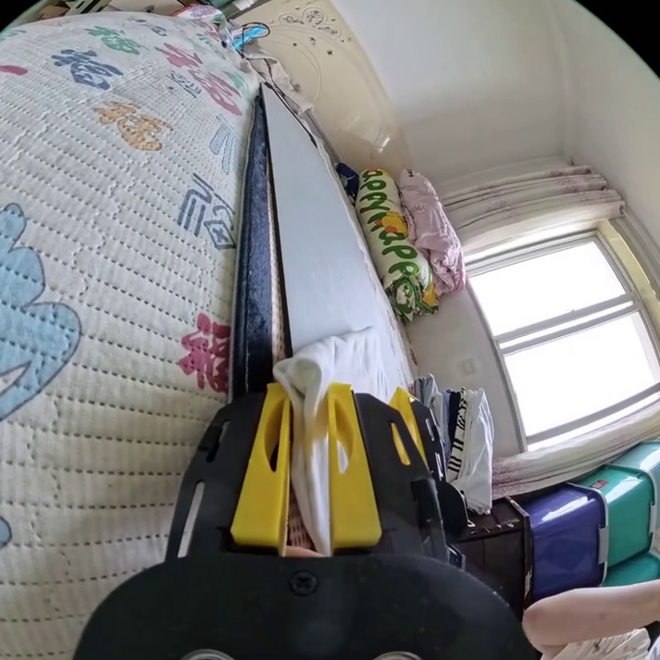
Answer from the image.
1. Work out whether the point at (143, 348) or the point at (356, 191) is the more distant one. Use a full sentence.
Comparing the point at (356, 191) and the point at (143, 348), the more distant object is the point at (356, 191).
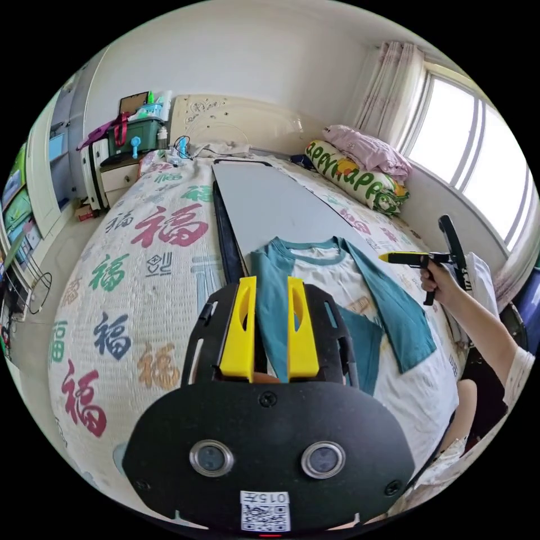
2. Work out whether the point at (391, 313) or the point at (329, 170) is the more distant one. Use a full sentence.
Comparing the point at (329, 170) and the point at (391, 313), the more distant object is the point at (329, 170).
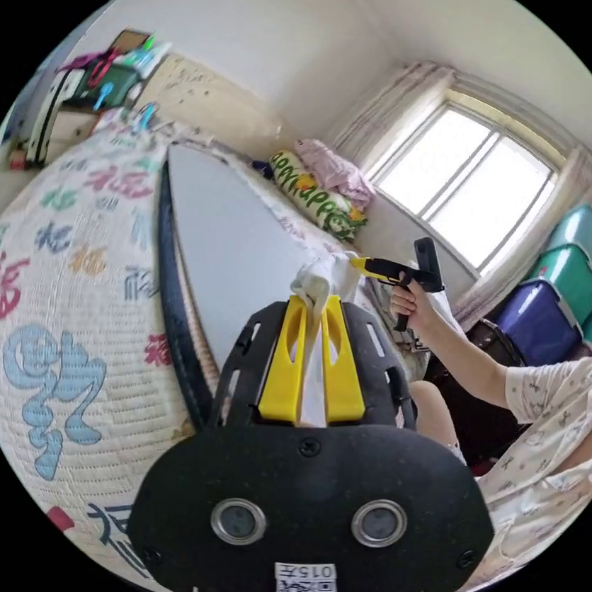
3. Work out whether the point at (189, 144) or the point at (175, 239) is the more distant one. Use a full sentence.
Comparing the point at (175, 239) and the point at (189, 144), the more distant object is the point at (189, 144).
